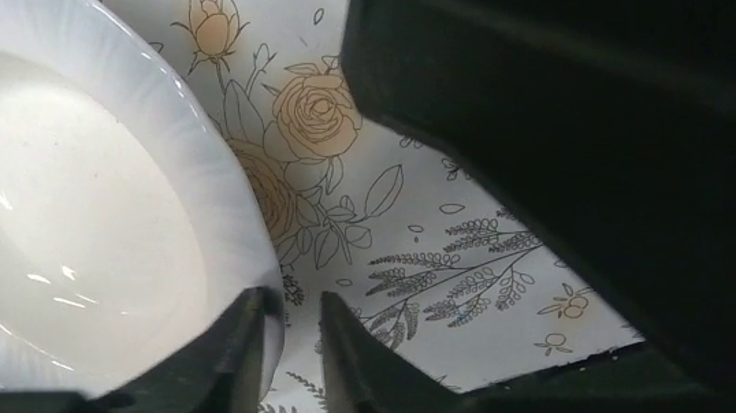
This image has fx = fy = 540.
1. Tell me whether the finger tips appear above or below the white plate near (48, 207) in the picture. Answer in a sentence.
In the picture, the finger tips are below the white plate near (48, 207).
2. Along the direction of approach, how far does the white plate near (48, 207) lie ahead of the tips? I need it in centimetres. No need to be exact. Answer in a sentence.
Looking down the gripper's axis, the fingertips are behind the white plate near (48, 207) by 6 centimetres.
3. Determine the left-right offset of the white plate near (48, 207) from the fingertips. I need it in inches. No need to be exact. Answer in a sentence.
To be in line with the white plate near (48, 207), the fingertips should slide 4 inches left.
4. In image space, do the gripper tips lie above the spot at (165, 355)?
Yes.
